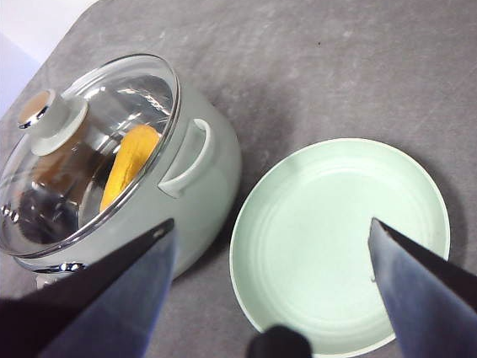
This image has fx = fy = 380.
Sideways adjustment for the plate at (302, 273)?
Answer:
Right: 26 mm
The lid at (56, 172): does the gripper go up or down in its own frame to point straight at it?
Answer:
Down
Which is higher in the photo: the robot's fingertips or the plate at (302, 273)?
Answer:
The robot's fingertips
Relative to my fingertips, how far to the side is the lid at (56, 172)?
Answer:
Left: 264 mm
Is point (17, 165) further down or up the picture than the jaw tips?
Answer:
Up
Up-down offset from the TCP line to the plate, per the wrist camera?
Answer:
Down: 155 mm
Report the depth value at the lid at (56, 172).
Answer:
Around 466 mm
